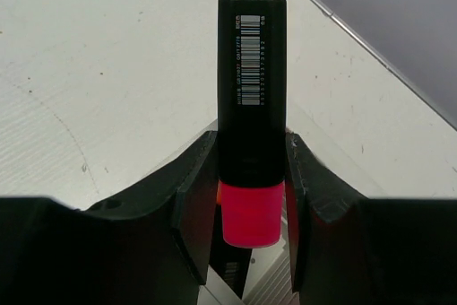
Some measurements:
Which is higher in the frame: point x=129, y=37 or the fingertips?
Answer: Point x=129, y=37 is higher in the frame.
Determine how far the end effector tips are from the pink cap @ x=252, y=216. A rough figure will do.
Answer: 31 mm from the fingertips.
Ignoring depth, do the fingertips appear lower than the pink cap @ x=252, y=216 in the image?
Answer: No.
